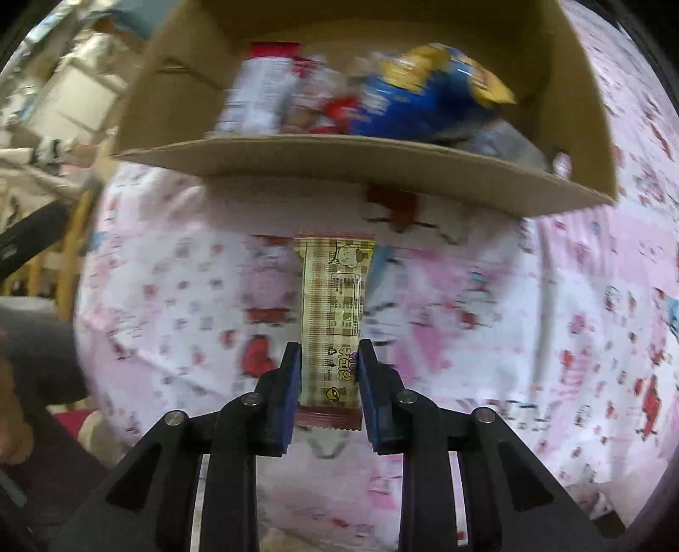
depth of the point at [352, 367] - 11.2 centimeters.
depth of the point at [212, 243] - 19.9 centimeters.
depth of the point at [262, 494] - 15.2 centimeters.
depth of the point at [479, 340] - 13.9 centimeters.
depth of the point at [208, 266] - 19.7 centimeters.
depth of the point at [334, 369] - 11.2 centimeters.
